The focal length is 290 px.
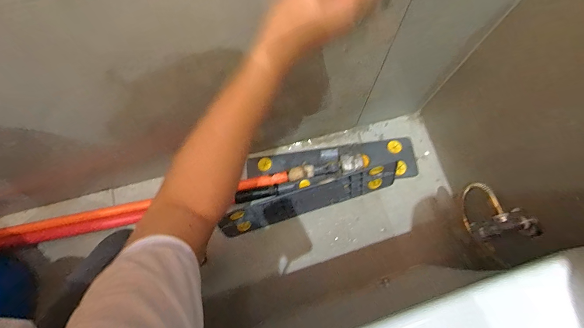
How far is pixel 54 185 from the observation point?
1.985ft

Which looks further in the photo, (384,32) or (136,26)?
(384,32)

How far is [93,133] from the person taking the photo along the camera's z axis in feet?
1.457

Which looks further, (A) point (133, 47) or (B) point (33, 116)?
(B) point (33, 116)

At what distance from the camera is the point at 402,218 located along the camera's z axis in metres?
0.643

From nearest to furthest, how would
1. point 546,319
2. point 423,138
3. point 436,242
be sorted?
point 546,319, point 436,242, point 423,138

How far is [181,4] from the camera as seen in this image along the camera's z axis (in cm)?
26.5

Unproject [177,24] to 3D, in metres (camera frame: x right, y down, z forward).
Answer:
(-0.111, -0.136, 0.284)

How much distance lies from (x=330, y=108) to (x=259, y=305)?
45.6 cm

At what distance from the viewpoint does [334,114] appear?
59.8 cm

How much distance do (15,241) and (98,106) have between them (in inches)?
18.87

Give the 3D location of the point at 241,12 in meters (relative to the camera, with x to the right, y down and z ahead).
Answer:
(-0.050, -0.149, 0.288)

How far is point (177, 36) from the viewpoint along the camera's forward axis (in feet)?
0.976

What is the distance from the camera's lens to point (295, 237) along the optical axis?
638 millimetres

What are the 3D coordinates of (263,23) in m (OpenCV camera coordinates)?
(-0.025, -0.123, 0.255)

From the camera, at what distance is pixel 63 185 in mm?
613

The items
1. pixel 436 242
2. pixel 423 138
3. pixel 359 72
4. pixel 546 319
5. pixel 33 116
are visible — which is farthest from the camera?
pixel 423 138

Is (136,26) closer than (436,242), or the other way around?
(136,26)

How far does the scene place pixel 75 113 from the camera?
38.6 cm

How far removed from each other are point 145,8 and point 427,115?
0.624 meters

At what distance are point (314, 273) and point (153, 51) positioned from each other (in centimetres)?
58.4

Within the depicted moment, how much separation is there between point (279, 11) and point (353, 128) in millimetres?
489

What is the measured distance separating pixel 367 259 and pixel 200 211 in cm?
46.6
